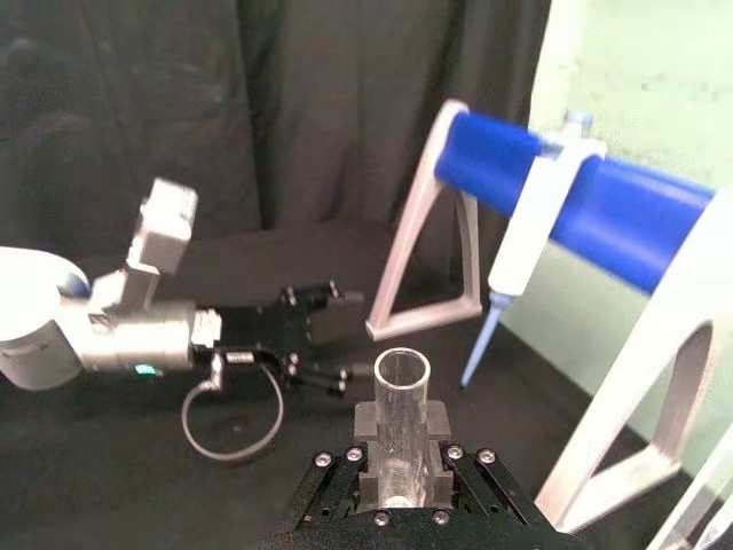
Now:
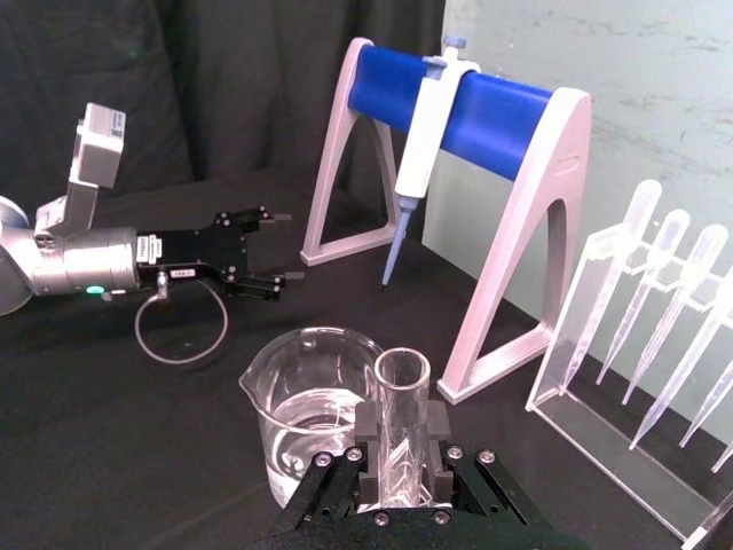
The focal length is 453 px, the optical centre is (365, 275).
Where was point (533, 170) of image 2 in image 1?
[679, 284]
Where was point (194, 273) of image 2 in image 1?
[252, 357]
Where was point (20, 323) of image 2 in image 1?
[72, 381]
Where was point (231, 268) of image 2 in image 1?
[293, 357]
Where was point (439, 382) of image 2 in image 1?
hidden
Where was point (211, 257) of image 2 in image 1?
[272, 340]
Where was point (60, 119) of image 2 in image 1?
[140, 166]
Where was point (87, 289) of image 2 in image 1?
[137, 368]
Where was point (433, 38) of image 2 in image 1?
[523, 93]
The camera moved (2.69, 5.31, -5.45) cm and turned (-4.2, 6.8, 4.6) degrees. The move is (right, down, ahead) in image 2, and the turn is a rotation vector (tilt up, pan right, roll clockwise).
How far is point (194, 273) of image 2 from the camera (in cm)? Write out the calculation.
In image 1: (252, 357)
Lens distortion: small
With the camera's turn undone = (252, 357) rotated by (4.2, -6.8, -4.6) degrees = (200, 337)
Shift in y = 337 − 273 = 64 px
Pixels from centre = 337 − 275 = 62 px
Depth = (focal length × move down − pixels from centre × move ahead) / shift = (453 × 5.31 − 62 × (-5.45)) / 64 = (2405.43 − (-337.9)) / 64 = 2743.33 / 64 = 42.9 cm
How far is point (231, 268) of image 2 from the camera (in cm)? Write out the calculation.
In image 1: (293, 357)
Lens distortion: small
With the camera's turn undone = (293, 357) rotated by (4.2, -6.8, -4.6) degrees = (243, 332)
Shift in y = 332 − 268 = 64 px
Pixels from centre = 332 − 275 = 57 px
Depth = (focal length × move down − pixels from centre × move ahead) / shift = (453 × 5.31 − 57 × (-5.45)) / 64 = (2405.43 − (-310.65)) / 64 = 2716.08 / 64 = 42.4 cm
